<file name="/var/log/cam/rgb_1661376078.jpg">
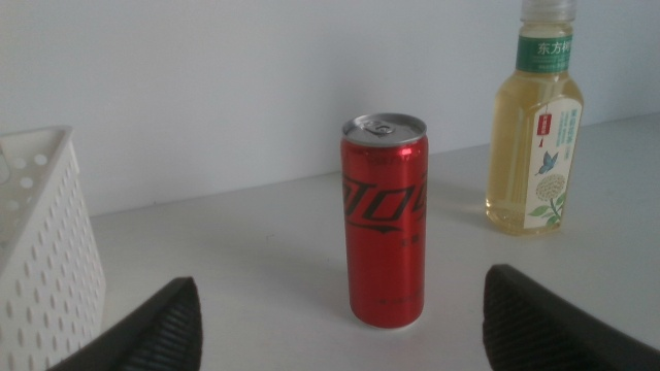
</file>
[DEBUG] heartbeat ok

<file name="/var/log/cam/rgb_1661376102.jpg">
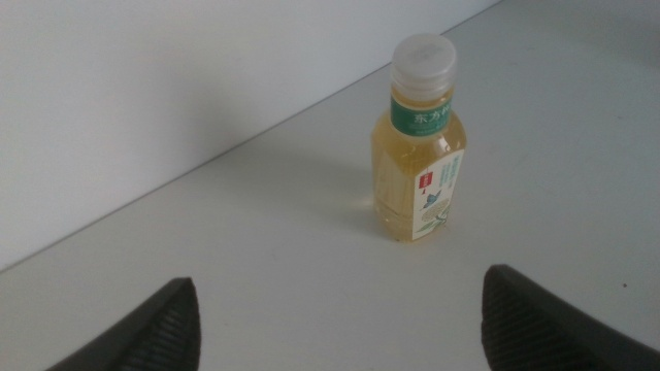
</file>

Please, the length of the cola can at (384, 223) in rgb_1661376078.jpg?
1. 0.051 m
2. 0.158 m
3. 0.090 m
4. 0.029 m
2. 0.158 m
